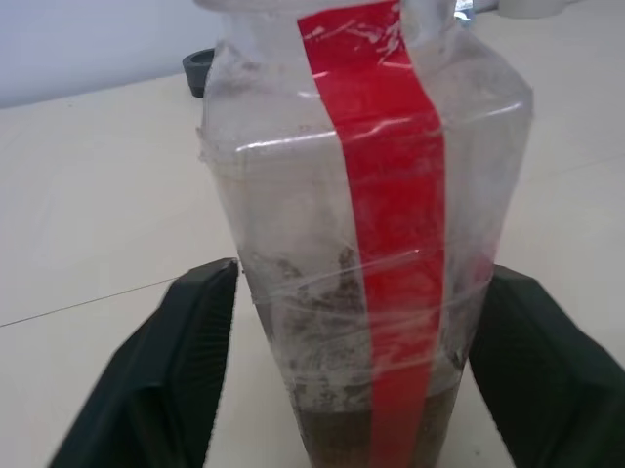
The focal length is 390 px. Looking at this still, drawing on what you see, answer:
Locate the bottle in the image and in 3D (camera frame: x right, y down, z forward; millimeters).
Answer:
[362,244], at (8, 1, 60)

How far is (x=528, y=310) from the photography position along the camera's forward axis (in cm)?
6.7

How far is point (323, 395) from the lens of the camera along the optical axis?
74 mm

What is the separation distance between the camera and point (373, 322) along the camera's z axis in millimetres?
63

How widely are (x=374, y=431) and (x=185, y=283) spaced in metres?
0.05

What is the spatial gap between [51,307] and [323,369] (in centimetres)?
20.2

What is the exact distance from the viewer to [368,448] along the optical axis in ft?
0.26

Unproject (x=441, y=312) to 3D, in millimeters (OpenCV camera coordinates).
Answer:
(22, 13, 65)

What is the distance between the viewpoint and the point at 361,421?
0.07 meters

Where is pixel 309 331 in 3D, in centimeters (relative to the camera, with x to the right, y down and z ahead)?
(-0.1, 1.7, 6.7)

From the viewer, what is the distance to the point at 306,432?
8.5 centimetres

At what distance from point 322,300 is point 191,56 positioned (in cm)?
43.7

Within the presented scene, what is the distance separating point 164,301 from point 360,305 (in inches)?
1.46

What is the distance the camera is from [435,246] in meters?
0.06

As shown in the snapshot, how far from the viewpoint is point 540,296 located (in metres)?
0.07
